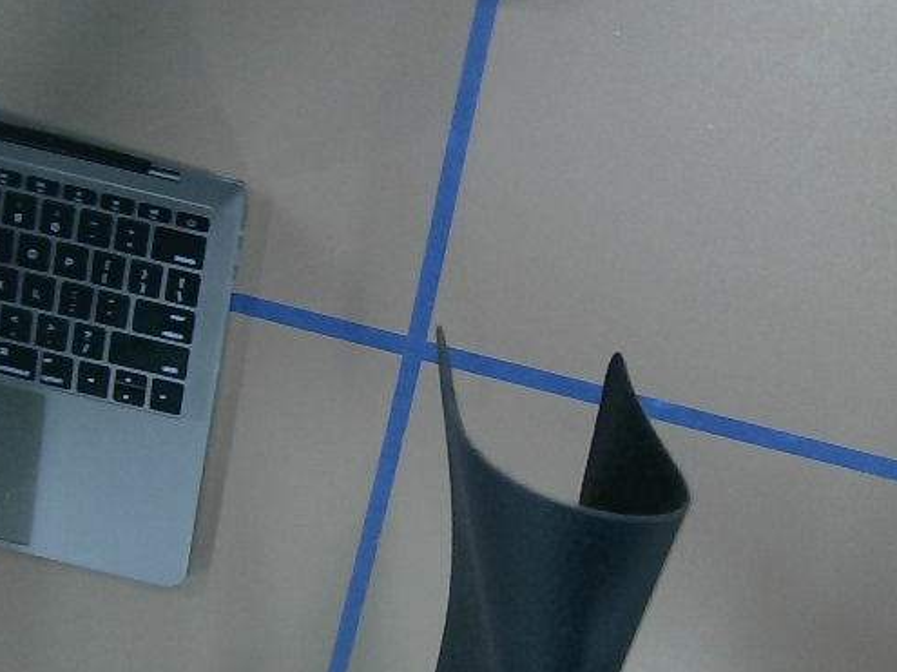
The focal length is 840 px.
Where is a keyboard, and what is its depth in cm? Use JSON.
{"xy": [55, 283], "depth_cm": 41.5}
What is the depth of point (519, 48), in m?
0.387
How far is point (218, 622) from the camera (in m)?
0.455
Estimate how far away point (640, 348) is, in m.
0.411
